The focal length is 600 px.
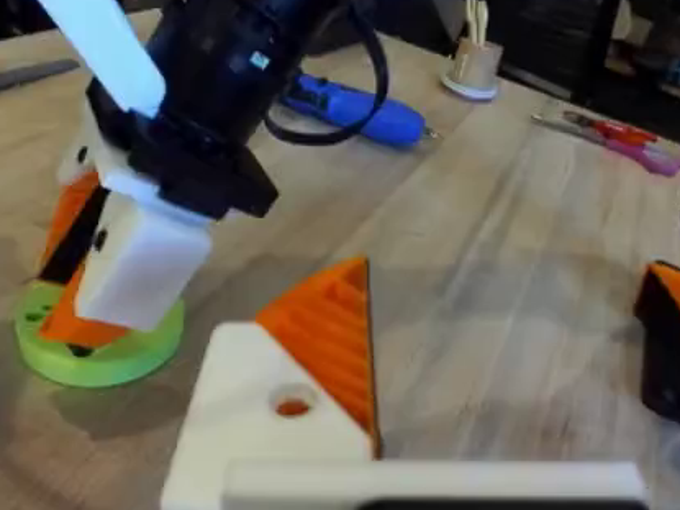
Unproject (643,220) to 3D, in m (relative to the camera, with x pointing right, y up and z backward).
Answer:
(0.325, 0.037, -0.624)

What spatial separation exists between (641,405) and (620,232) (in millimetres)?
244

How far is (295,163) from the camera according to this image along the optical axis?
0.571 meters

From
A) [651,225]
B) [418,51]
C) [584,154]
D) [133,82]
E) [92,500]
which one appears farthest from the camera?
[418,51]

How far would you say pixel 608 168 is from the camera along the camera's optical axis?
720 mm

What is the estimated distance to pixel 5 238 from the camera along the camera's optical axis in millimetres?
408

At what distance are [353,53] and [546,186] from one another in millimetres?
371

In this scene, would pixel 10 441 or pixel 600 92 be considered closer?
pixel 10 441

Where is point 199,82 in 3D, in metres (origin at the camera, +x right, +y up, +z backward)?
(-0.057, 0.070, -0.247)

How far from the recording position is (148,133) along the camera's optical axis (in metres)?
0.231

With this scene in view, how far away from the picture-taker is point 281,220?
488 mm

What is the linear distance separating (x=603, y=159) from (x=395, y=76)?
298 millimetres

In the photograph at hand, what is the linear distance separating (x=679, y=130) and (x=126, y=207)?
5.933 ft

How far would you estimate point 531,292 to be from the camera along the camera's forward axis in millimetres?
479

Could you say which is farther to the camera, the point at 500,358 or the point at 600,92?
the point at 600,92

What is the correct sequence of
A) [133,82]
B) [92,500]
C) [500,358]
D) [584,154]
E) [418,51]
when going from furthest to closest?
[418,51], [584,154], [500,358], [92,500], [133,82]

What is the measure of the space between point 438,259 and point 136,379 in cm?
25.4

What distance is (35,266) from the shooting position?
39.3 centimetres

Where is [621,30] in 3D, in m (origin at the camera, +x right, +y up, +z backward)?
(0.884, 0.704, -1.823)

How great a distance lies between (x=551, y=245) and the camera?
0.545 meters

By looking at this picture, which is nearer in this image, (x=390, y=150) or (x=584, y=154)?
(x=390, y=150)

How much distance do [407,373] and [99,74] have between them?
0.820 ft

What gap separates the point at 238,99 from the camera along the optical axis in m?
0.253
